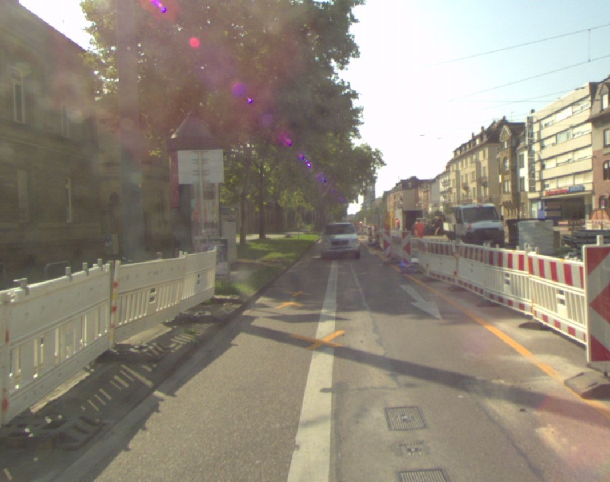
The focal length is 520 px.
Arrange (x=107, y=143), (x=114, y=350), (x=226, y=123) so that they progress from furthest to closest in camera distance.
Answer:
(x=107, y=143), (x=226, y=123), (x=114, y=350)

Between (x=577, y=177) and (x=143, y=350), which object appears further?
(x=577, y=177)

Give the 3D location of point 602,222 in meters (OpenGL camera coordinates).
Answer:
(26.60, 1.63, -43.14)

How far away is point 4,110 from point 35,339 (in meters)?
18.8

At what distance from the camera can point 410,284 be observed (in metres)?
14.2

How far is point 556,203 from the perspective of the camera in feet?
221

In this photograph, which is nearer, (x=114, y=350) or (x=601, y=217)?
(x=114, y=350)

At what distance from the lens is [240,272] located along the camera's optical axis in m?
19.1

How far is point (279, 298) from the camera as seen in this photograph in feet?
41.7

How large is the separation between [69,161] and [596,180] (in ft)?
167

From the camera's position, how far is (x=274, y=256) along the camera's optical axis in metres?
26.4

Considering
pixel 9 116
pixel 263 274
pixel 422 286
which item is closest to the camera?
pixel 422 286

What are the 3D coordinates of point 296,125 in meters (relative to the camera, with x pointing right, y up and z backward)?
(-0.26, 6.01, -27.22)

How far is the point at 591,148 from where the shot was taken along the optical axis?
54.1 meters

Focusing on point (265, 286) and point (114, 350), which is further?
point (265, 286)

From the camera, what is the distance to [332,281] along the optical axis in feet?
51.9

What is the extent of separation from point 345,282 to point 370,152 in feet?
212

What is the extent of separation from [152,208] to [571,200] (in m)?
59.3

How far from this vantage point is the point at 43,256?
2242cm

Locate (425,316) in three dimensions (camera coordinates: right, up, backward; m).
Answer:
(2.25, -1.36, -9.26)

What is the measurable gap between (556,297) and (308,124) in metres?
23.3

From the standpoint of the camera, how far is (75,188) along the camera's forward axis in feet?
83.5

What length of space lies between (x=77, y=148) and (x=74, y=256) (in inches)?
194
